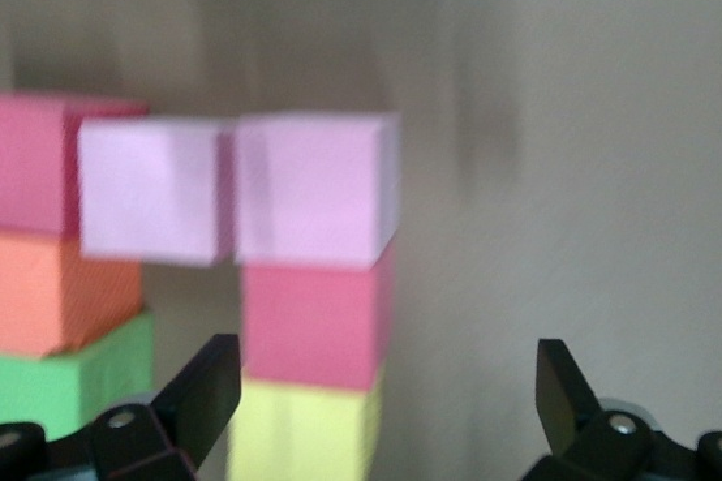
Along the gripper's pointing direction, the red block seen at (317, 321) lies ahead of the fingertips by 5.5 centimetres.
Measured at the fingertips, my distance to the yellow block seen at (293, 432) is 9.6 centimetres.
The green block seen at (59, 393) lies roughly 18.0 centimetres from the fingertips.
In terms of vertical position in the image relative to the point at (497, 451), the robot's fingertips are further up.
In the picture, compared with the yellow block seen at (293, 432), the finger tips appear higher.
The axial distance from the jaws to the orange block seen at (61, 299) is 6.6 centimetres.
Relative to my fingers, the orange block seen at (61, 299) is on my left.
